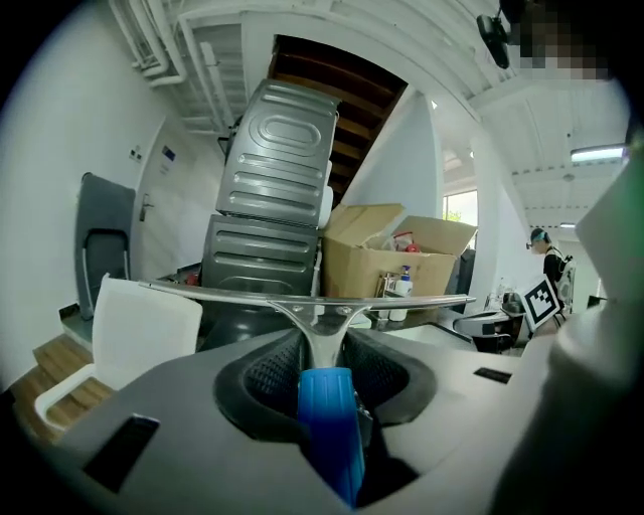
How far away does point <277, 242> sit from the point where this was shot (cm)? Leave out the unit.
67.5
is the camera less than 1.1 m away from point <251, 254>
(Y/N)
Y
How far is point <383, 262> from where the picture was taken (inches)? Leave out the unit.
20.5
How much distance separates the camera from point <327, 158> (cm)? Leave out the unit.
71.2
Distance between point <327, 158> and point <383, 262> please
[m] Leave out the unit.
0.598
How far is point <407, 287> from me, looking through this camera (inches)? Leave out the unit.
19.7
